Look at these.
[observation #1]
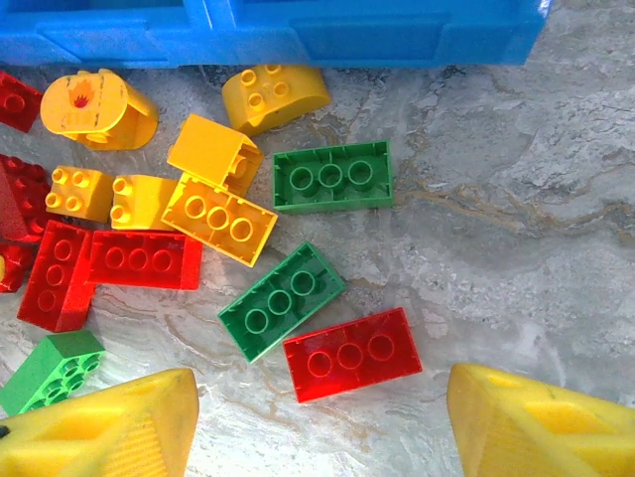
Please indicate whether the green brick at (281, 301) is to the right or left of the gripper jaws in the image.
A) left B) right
A) left
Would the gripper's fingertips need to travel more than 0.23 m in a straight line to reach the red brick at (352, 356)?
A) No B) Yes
A) No
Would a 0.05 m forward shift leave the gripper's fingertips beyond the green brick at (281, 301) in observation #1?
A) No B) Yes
A) No
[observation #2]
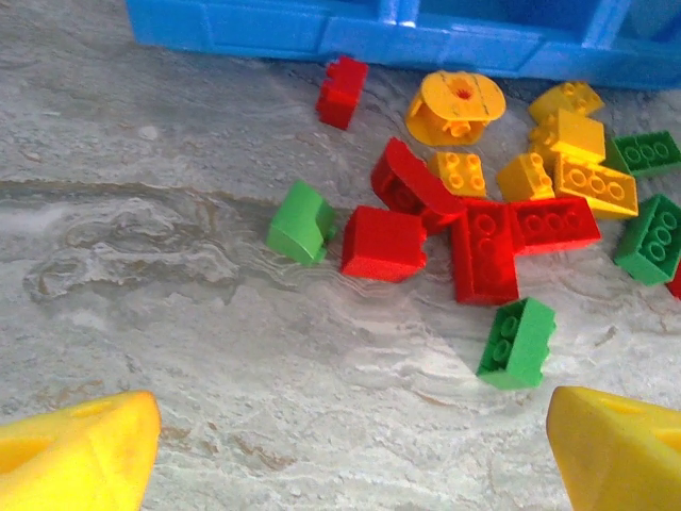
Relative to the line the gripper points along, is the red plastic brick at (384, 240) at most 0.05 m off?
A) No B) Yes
B) Yes
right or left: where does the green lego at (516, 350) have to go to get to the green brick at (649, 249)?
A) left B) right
B) right
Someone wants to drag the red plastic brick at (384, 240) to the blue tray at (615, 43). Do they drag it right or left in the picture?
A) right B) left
A) right
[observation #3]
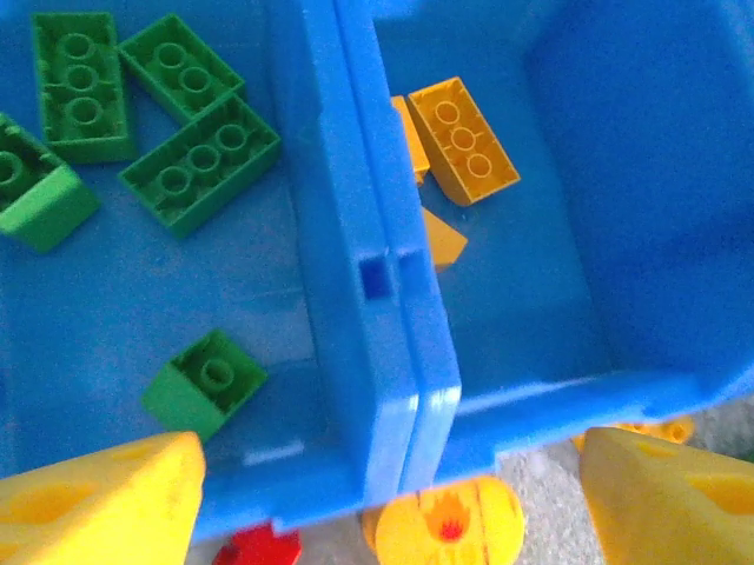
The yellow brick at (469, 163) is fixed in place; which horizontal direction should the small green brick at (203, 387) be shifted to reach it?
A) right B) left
A) right
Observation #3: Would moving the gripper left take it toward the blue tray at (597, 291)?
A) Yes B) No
B) No
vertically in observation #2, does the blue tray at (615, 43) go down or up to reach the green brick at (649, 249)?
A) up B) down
B) down
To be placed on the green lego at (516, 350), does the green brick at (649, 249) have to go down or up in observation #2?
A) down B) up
A) down
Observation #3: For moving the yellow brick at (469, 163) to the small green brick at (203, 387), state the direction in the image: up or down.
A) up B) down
B) down
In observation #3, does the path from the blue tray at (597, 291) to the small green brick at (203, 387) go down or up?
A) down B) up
A) down
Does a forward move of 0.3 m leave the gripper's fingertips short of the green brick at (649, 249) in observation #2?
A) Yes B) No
B) No
